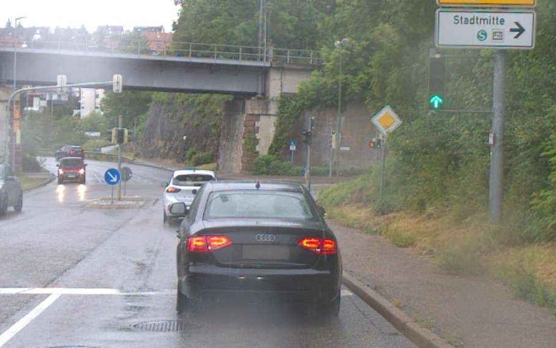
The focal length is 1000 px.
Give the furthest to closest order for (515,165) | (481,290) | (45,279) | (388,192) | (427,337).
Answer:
(388,192), (515,165), (45,279), (481,290), (427,337)

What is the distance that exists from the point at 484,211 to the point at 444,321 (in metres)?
9.77

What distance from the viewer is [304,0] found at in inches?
647

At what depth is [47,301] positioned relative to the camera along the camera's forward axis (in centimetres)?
1136

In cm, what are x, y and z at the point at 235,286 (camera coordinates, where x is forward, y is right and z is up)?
(965, -41, -104)

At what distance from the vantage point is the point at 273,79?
7567 cm

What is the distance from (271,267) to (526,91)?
9652mm

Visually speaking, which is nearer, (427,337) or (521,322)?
(427,337)

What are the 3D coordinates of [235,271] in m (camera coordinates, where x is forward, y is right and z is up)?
(9.68, -0.41, -0.90)

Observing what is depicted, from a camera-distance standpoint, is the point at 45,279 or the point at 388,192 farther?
the point at 388,192

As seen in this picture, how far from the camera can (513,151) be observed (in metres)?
18.2

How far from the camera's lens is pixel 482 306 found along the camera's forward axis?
10.9 meters

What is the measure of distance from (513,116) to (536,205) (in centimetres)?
361

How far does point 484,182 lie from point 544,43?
304 centimetres

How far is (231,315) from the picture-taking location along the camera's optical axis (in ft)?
34.4

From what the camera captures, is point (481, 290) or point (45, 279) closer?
point (481, 290)

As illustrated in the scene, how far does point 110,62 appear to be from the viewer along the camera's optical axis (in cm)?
7319

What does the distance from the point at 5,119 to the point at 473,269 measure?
59.5 m

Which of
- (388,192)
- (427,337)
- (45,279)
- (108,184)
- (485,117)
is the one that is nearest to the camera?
(427,337)

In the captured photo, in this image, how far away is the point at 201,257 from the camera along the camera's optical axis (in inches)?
383

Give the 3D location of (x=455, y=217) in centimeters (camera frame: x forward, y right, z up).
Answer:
(1988, 351, -82)

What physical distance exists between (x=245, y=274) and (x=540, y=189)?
8382mm

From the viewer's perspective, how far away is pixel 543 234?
51.6ft
